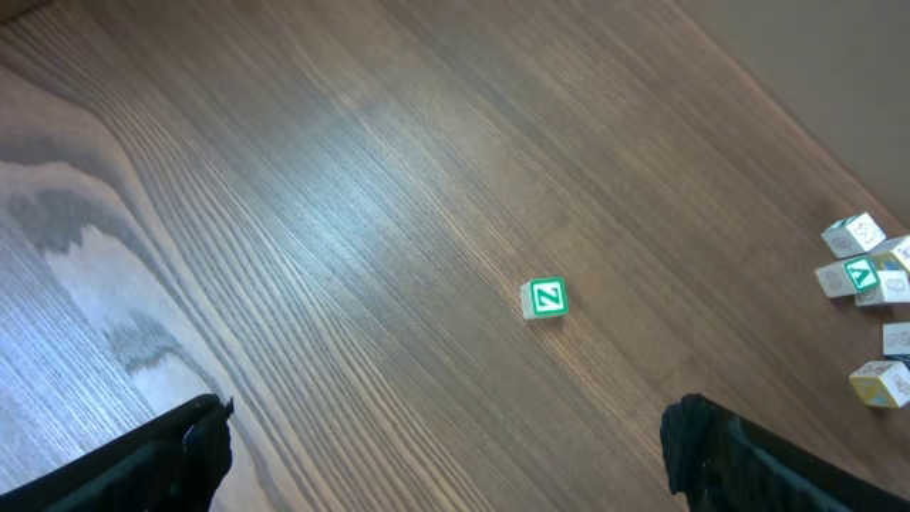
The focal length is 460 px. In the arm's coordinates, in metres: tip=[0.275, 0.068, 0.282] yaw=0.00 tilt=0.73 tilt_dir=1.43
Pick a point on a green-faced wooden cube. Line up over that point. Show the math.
Green-faced wooden cube: pixel (545, 299)
Spot straight below the gripper: (409, 392)
Offset right in the image ~ 0.109 m
Offset up in the image ~ 0.076 m
Image right, in the arm's axes = (cos(yaw), sin(yaw)) = (cos(0.00), sin(0.00)) = (1.000, 0.000)
Image up, in the arm's axes = (-sin(yaw), cos(yaw)) = (0.000, 1.000)
Move = offset right * image right + offset up * image up = 0.109 * (1.000, 0.000) + 0.076 * (0.000, 1.000) = (0.109, 0.076) m
Target = tip + move = (0.275, 0.068) + (0.109, 0.076) = (0.384, 0.144) m
Distance to move = sqrt(0.109**2 + 0.076**2) = 0.133 m
Lined up to begin with (within 0.02 m)? 0.133 >= 0.02, so no
